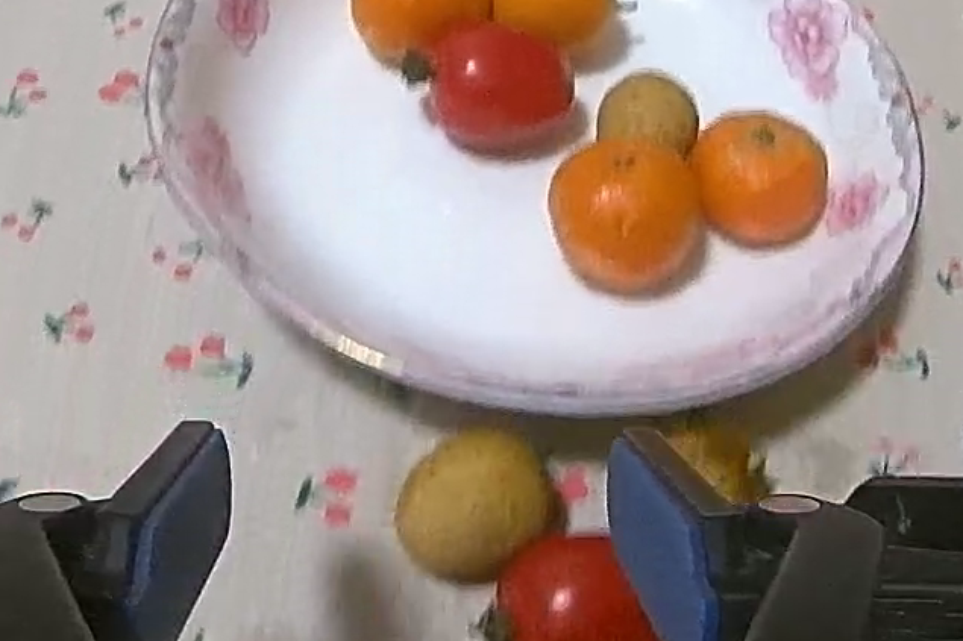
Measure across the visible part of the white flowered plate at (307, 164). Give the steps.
Physical span ≈ 18.0 cm
Edge pixels: (148, 80), (919, 184)
Span in the image = sqrt((919 - 148)^2 + (184 - 80)^2) = 778 px
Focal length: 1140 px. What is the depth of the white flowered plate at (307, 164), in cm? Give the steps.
Distance from the camera = focal length * physical span / span in the image = 1140 * 18.0 / 778 = 26.4 cm
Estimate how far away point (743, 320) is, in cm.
24.6
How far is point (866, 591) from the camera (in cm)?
8.7
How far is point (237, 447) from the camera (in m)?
0.23
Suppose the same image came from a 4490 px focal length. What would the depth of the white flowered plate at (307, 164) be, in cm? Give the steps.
Distance from the camera = focal length * physical span / span in the image = 4490 * 18.0 / 778 = 103.9 cm
